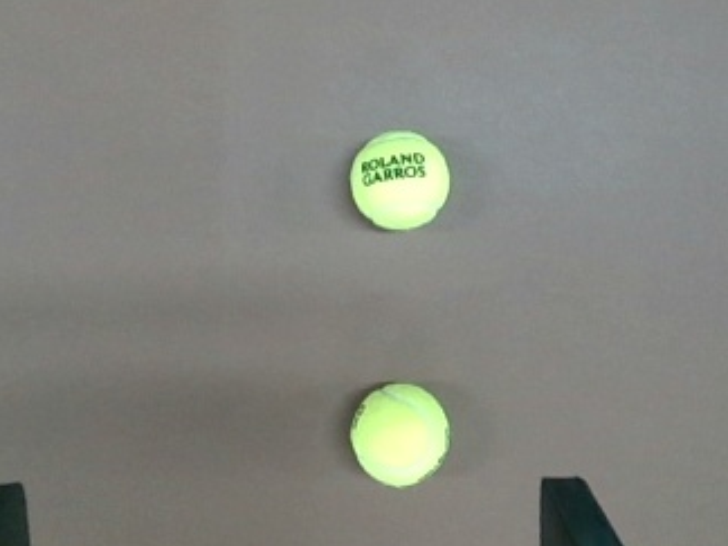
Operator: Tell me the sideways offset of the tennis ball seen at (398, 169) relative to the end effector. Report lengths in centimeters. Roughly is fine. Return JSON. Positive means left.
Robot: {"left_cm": -5}
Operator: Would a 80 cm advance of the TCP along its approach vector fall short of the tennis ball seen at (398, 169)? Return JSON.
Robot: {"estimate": false}
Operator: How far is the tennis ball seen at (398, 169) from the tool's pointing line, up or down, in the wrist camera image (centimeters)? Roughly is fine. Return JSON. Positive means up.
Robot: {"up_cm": 2}
